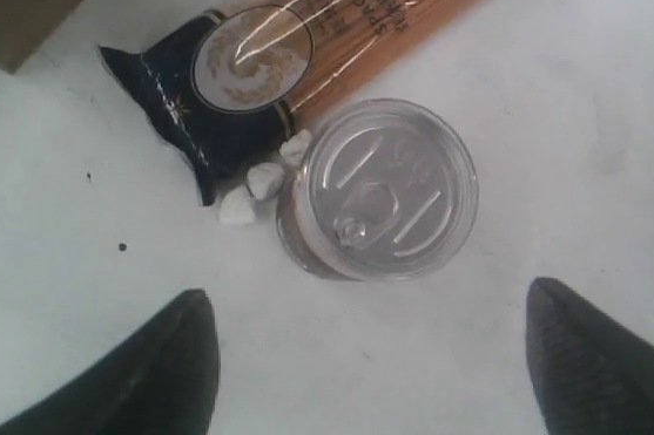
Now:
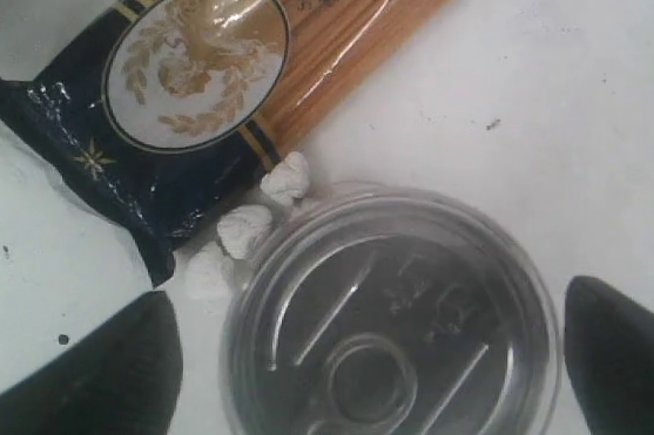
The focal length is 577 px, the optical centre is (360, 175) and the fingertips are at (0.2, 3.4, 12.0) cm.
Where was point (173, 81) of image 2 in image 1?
[235, 66]
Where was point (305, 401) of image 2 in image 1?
[344, 206]
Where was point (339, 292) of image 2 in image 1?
[362, 155]
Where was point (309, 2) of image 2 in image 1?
[327, 31]
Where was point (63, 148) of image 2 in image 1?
[159, 99]
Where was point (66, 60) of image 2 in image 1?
[171, 40]
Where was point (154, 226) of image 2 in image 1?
[209, 161]
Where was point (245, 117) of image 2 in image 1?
[279, 97]
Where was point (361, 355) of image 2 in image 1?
[372, 189]
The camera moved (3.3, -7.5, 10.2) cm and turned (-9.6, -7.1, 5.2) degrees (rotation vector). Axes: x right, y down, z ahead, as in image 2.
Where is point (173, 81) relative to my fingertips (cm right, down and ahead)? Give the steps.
In image 1: (235, 66)
Lens distortion: small
Corrected for the turn = (235, 66) rotated by (9.6, 7.1, -5.2) degrees = (290, -26)
Parallax in x = 290 − 173 = 117 px
Pixels from centre = 290 − 360 = -70 px
Depth = (focal length × move right − pixels from centre × move ahead) / parallax = (577 × 3.3 − (-70) × 10.2) / 117 = (1904.1 − (-714)) / 117 = 2618.1 / 117 = 22.4 cm
Right of the camera = (x − centre x) × depth / focal length = (173 − 360) × 22.4 / 577 = -7.3 cm
Down from the camera = (y − centre y) × depth / focal length = (81 − 175) × 22.4 / 577 = -3.6 cm
From the fingertips = (right, down, depth) − fingertips = (-7.3, -3.6, 22.4) − (0.2, 3.4, 12.0) = (-7.5, -7.0, 10.4) cm
Between the fingers? no
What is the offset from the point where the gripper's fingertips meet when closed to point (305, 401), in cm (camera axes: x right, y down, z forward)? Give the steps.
In image 1: (344, 206)
Lens distortion: small
Corrected for the turn = (344, 206) rotated by (9.6, 7.1, -5.2) degrees = (414, 107)
Parallax in y = 107 − 401 = -294 px
Pixels from centre = 107 − 175 = -68 px
Depth = (focal length × move down − pixels from centre × move ahead) / parallax = (577 × (-7.5) − (-68) × 10.2) / (-294) = (-4327.5 − (-693.6)) / (-294) = -3633.9 / (-294) = 12.4 cm
Right of the camera = (x − centre x) × depth / focal length = (305 − 360) × 12.4 / 577 = -1.2 cm
Down from the camera = (y − centre y) × depth / focal length = (401 − 175) × 12.4 / 577 = 4.9 cm
From the fingertips = (right, down, depth) − fingertips = (-1.2, 4.9, 12.4) − (0.2, 3.4, 12.0) = (-1.4, 1.5, 0.4) cm
Between the fingers? maybe
